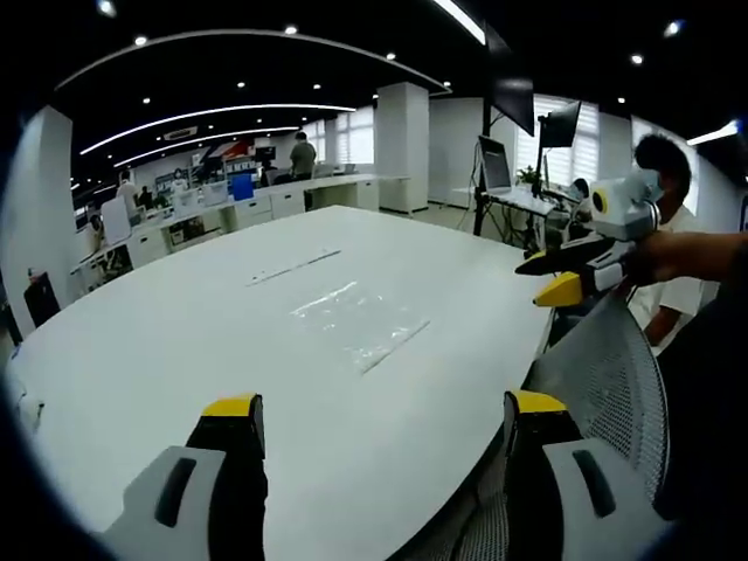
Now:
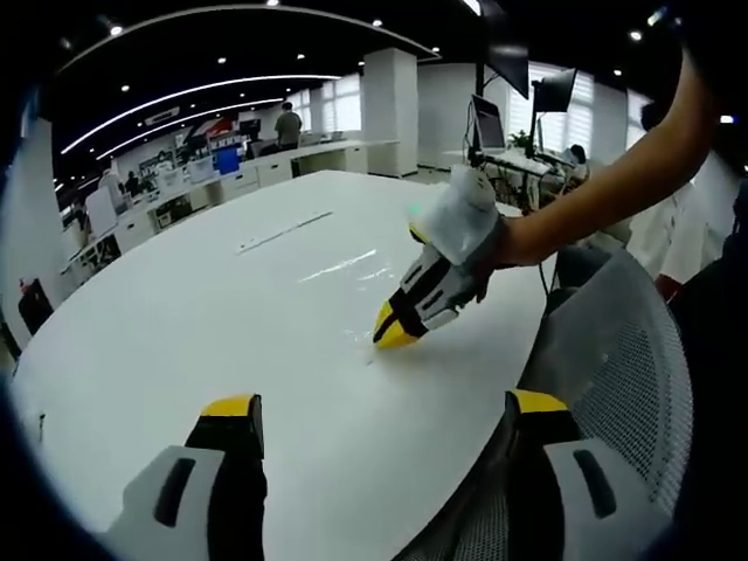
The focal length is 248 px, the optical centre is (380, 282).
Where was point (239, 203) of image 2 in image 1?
[251, 233]
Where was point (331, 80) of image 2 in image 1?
[346, 111]
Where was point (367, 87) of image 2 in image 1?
[380, 120]
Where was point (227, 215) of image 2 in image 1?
[239, 244]
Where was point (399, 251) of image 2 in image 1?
[407, 292]
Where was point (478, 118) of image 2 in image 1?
[484, 159]
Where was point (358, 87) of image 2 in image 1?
[371, 120]
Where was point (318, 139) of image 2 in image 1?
[331, 171]
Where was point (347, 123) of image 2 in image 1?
[360, 156]
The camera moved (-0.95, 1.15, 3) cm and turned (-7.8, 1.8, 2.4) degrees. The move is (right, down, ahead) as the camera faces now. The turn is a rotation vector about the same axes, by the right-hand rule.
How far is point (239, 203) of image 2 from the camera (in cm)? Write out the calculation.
Same point in image 1: (251, 233)
Lens distortion: too large to triangulate
Estimated depth ~ 85.8 cm
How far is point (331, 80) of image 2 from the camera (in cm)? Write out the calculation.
Same point in image 1: (346, 111)
Lens distortion: too large to triangulate
Estimated depth ~ 428.6 cm
